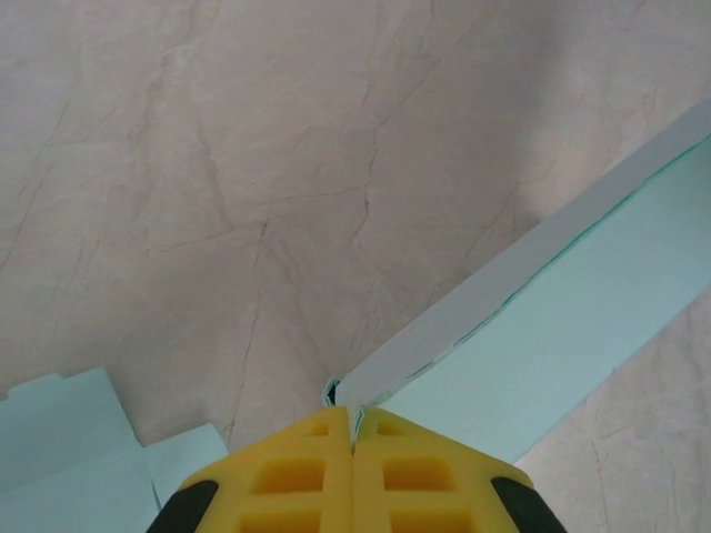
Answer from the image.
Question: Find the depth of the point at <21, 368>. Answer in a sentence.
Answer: The camera sees the point at <21, 368> at a depth of 19.2cm.

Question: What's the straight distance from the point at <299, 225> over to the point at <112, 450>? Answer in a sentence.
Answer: The point at <299, 225> and the point at <112, 450> are 13.2cm apart.

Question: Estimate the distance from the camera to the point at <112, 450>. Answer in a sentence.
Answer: The estimated depth of the point at <112, 450> from the camera is 18.8cm.

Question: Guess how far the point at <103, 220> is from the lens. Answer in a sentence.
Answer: The point at <103, 220> has a depth from the camera of 21.2cm.

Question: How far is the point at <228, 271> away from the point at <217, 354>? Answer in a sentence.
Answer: In the real scene, the point at <228, 271> and the point at <217, 354> are separated by 4.0cm, point to point.

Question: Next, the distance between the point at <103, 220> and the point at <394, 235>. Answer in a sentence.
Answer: In the real scene, the point at <103, 220> and the point at <394, 235> are separated by 14.5cm, point to point.

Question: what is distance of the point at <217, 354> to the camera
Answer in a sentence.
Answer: In this image, the depth of the point at <217, 354> is roughly 20.4cm.

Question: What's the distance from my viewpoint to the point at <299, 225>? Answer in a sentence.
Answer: From the lens, the point at <299, 225> is about 22.4cm away.

